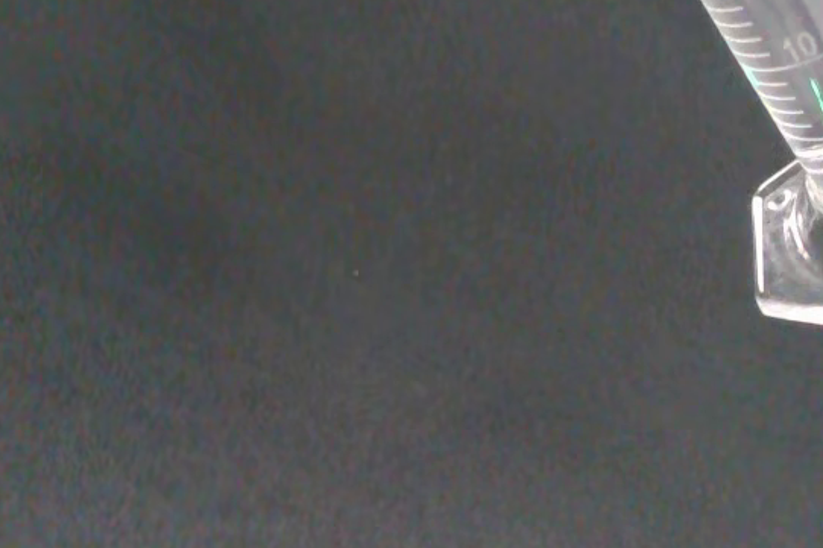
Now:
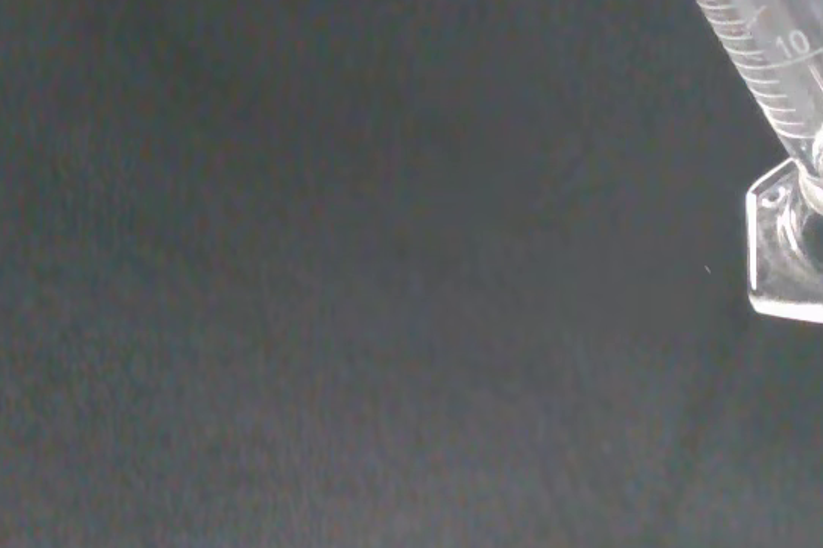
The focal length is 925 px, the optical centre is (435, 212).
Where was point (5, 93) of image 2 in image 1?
[69, 98]
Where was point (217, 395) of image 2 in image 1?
[238, 442]
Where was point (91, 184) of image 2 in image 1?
[138, 195]
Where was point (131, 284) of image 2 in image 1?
[163, 305]
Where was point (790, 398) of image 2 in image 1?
out of view
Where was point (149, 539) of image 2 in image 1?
out of view
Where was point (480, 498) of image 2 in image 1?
out of view
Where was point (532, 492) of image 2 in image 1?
out of view
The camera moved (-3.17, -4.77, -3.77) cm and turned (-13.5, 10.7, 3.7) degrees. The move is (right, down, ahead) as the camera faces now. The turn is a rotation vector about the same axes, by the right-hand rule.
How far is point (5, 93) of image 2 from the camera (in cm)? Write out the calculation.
Match in image 1: (69, 98)
Lens distortion: small
With the camera's turn undone = (69, 98) rotated by (13.5, -10.7, -3.7) degrees = (-197, -125)
Parallax in y = -125 - 93 = -218 px
Pixels from centre = -125 - 212 = -337 px
Depth = (focal length * move down - pixels from centre * move ahead) / parallax = (925 * (-4.77) - (-337) * (-3.77)) / (-218) = (-4412.25 - 1270.49) / (-218) = -5682.74 / (-218) = 26.1 cm
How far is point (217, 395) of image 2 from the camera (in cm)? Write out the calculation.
Match in image 1: (238, 442)
Lens distortion: small
With the camera's turn undone = (238, 442) rotated by (13.5, -10.7, -3.7) degrees = (66, 244)
Parallax in x = 66 - 217 = -151 px
Pixels from centre = 66 - 435 = -369 px
Depth = (focal length * move right - pixels from centre * move ahead) / parallax = (925 * (-3.17) - (-369) * (-3.77)) / (-151) = (-2932.25 - 1391.13) / (-151) = -4323.38 / (-151) = 28.6 cm
